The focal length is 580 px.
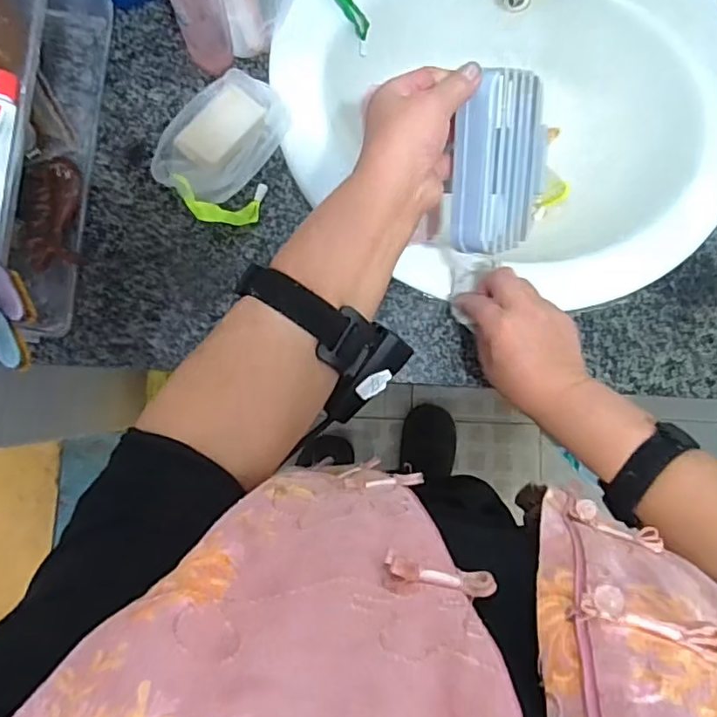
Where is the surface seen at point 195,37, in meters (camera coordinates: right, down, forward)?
(-0.140, -0.278, 0.498)

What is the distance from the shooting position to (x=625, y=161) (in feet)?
2.128

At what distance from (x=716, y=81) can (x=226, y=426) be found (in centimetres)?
61.4

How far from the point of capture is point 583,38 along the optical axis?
0.628 m

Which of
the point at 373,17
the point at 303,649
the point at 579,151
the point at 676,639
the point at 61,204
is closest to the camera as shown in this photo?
the point at 303,649

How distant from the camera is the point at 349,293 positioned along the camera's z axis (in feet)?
1.124

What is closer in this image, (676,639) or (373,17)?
(676,639)

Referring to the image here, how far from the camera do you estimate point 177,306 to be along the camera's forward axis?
553 millimetres

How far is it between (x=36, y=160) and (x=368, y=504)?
0.465m

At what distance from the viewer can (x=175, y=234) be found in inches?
21.83

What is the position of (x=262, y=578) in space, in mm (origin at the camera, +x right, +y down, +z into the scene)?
(-35, 79, 213)

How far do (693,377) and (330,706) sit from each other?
54.4 centimetres

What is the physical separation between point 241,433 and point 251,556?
101mm

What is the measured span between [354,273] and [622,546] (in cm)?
19.9

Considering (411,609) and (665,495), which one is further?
(665,495)

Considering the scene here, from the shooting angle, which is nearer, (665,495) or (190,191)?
(665,495)

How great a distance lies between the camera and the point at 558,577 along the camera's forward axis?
0.236 meters

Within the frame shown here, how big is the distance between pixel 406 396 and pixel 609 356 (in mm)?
762

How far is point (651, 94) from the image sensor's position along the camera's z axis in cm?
61.2

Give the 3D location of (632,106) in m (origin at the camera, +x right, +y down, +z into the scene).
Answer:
(0.300, -0.275, 0.627)

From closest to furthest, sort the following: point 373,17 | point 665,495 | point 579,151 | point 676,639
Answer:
point 676,639, point 665,495, point 373,17, point 579,151

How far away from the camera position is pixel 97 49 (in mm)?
557

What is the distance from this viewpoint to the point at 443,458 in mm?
1306
